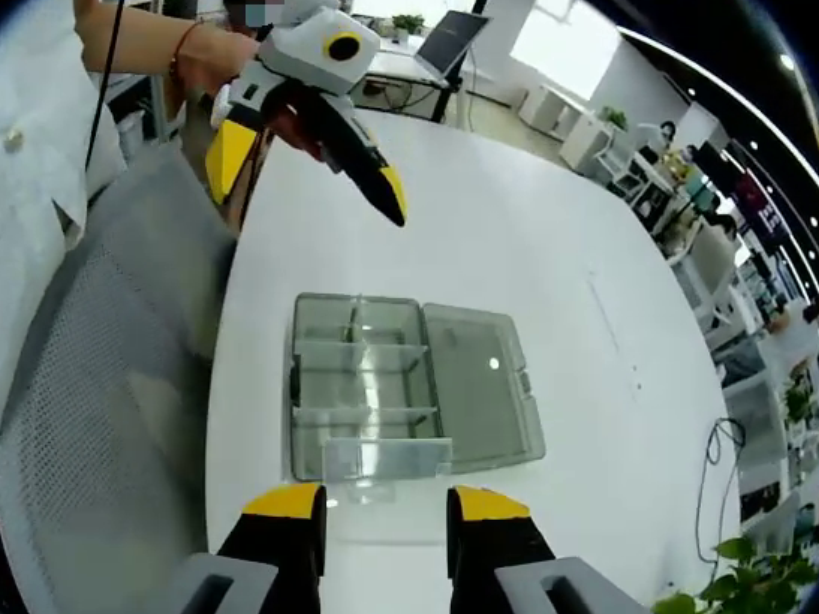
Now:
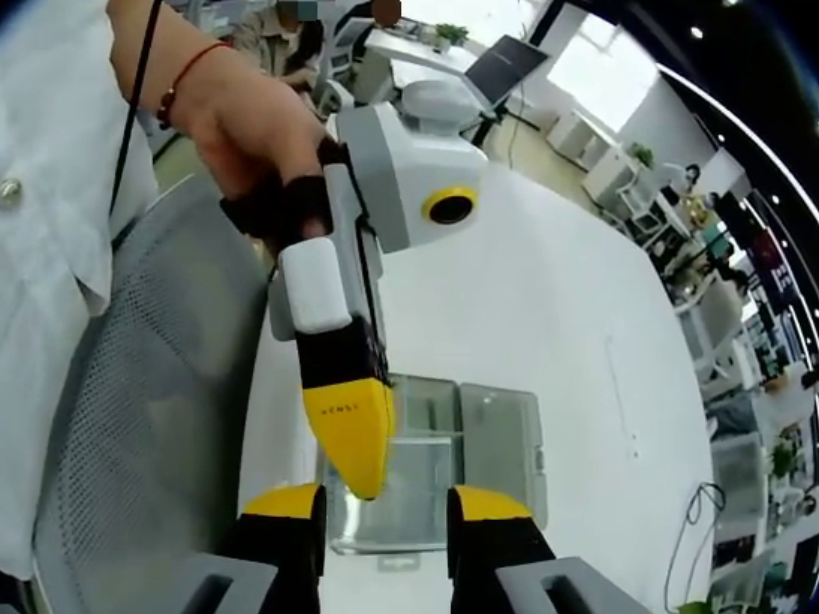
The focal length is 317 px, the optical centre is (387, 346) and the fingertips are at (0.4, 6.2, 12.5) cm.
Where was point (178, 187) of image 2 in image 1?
[145, 158]
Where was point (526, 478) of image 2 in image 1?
[513, 402]
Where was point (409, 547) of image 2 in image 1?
[386, 482]
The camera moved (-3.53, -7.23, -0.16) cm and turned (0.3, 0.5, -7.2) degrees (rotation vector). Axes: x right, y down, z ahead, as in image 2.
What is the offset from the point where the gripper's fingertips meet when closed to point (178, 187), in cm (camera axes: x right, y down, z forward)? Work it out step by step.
Same point in image 1: (145, 158)
Lens distortion: too large to triangulate
Estimated depth: about 18.8 cm
Right of the camera: about -16.6 cm
Down from the camera: about -12.6 cm
From the fingertips = (right, down, depth) - fingertips = (-16.6, -12.6, 18.8) - (0.4, 6.2, 12.5) = (-17.0, -18.8, 6.3) cm
Between the fingers? no
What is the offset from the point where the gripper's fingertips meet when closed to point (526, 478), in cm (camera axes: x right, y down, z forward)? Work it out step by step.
Same point in image 1: (513, 402)
Lens distortion: too large to triangulate
Estimated depth: about 30.9 cm
Right of the camera: about 15.5 cm
Down from the camera: about 14.8 cm
From the fingertips = (right, down, depth) - fingertips = (15.5, 14.8, 30.9) - (0.4, 6.2, 12.5) = (15.1, 8.6, 18.4) cm
Between the fingers? no
